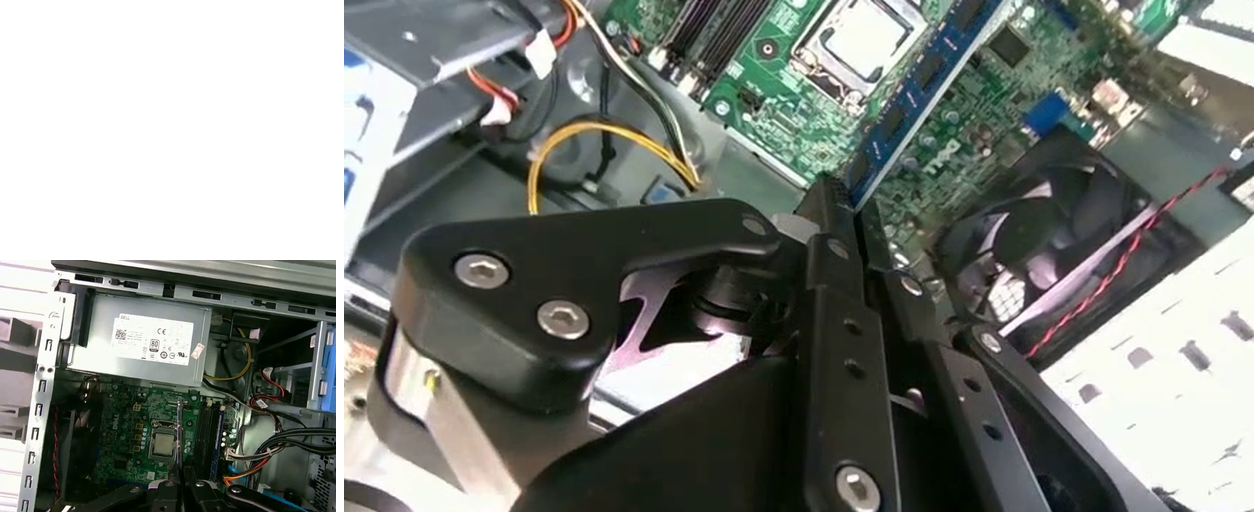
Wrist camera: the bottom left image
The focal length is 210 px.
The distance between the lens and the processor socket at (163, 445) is 338 mm.
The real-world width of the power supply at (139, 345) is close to 78 mm.
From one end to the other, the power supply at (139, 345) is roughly 114 mm.
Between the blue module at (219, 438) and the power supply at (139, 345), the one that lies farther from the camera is the blue module.
